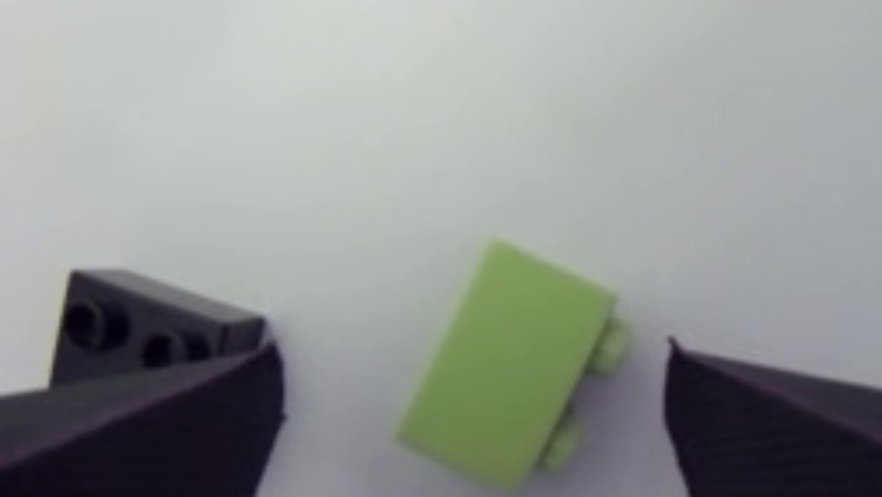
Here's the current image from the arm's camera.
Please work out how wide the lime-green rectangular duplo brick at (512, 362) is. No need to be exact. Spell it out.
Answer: Nineteen millimetres.
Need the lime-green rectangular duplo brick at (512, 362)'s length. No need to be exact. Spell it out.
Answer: Thirty-one millimetres.
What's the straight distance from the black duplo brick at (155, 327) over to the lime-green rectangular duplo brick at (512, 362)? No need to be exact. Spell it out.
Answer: Fifty-nine millimetres.
